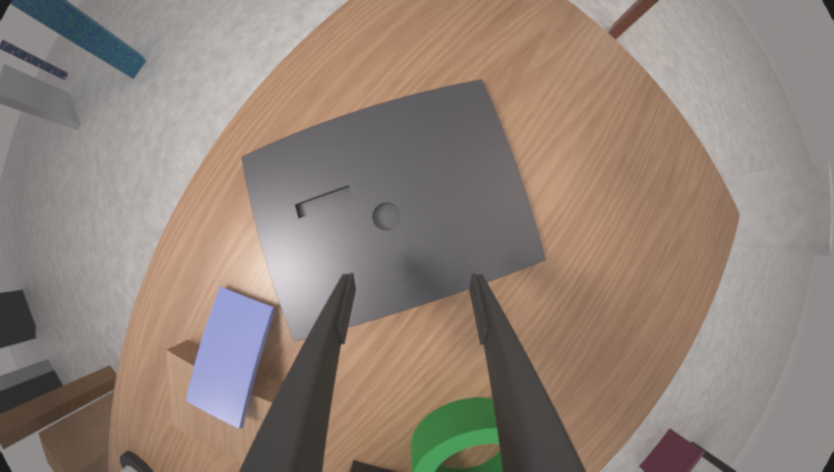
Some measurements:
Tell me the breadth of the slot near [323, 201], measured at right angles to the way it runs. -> 0.01m
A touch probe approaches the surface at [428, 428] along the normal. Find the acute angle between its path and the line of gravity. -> 90 deg
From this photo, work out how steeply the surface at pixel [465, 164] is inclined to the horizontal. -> 0 deg
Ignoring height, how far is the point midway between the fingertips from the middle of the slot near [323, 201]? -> 0.08m
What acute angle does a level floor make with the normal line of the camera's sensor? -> 87 deg
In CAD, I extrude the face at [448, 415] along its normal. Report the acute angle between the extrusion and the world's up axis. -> 90 deg
